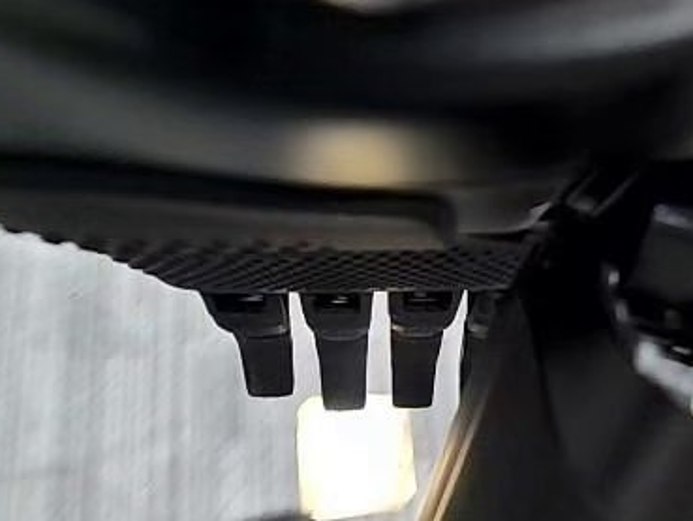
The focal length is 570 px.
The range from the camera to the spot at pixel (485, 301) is 0.12 meters.
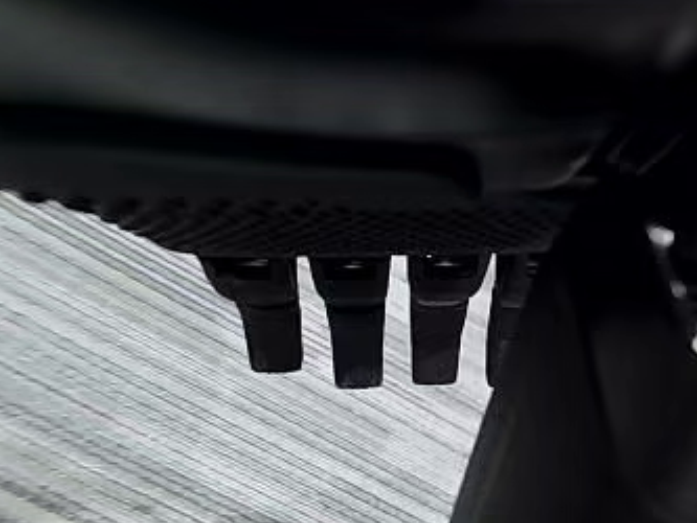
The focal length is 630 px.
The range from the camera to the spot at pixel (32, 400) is 0.56 meters.
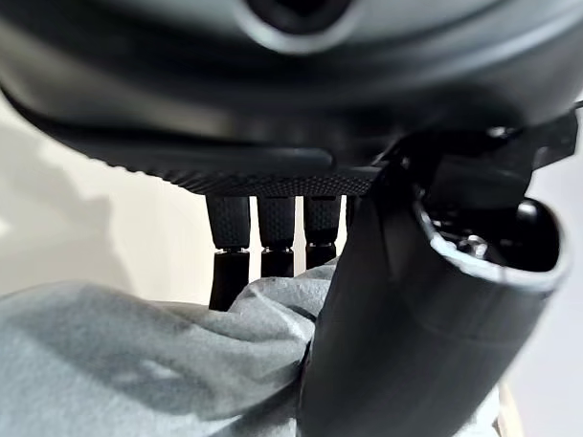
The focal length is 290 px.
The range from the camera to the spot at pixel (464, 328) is 0.06 meters.
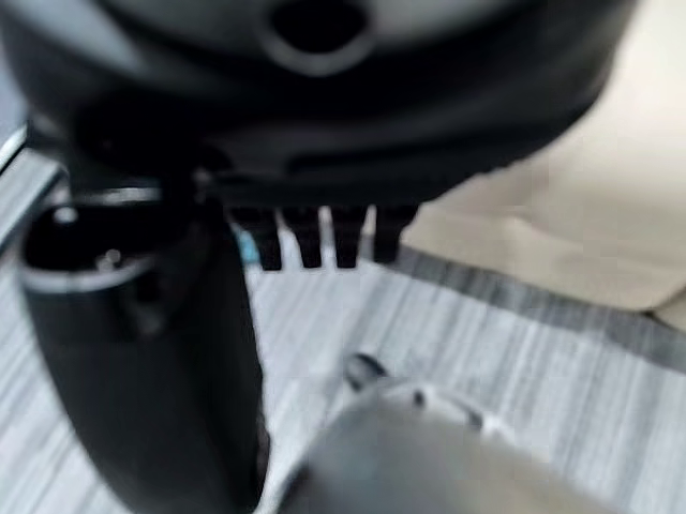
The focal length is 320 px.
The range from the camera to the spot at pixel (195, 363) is 0.06 meters.
